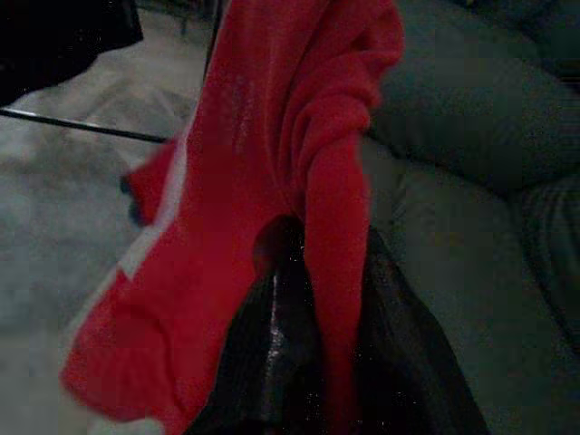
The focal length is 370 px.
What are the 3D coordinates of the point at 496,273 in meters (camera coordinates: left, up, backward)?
(-0.301, -0.089, -0.539)

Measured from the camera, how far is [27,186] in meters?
0.83

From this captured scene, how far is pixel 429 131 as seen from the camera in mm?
574

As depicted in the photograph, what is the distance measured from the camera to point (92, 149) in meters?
0.94

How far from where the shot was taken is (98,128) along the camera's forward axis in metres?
0.98

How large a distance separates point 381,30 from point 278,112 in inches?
1.13

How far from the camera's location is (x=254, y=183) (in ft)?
0.37

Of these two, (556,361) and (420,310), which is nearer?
(420,310)

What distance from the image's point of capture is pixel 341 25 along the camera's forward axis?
77mm

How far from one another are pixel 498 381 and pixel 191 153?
18.09 inches

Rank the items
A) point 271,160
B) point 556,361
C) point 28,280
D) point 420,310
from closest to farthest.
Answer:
point 420,310
point 271,160
point 556,361
point 28,280

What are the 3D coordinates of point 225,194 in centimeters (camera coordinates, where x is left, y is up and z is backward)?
(2.3, 0.6, -12.9)

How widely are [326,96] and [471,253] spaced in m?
0.54

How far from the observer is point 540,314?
1.730ft

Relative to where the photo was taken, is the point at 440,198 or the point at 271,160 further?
the point at 440,198

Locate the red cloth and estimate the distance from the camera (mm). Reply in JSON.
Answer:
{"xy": [273, 181], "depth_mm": 98}

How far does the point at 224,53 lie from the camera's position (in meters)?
0.11

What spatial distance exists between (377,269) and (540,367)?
53.5cm
